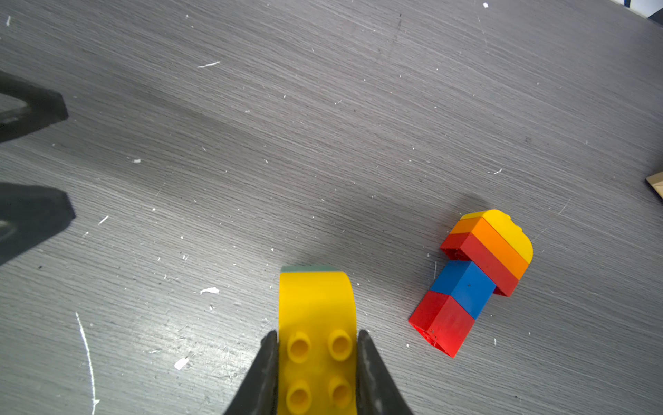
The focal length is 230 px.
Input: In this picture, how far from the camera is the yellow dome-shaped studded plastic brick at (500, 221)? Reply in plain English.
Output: The camera is 216 millimeters from the yellow dome-shaped studded plastic brick at (500, 221).
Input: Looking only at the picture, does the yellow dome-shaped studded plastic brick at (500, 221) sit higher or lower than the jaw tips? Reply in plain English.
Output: The yellow dome-shaped studded plastic brick at (500, 221) is higher in the picture.
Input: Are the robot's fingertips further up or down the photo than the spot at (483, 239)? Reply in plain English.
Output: In the photo, the robot's fingertips appear further down.
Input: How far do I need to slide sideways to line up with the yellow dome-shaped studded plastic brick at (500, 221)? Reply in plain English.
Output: Should be 166 millimeters to the right.
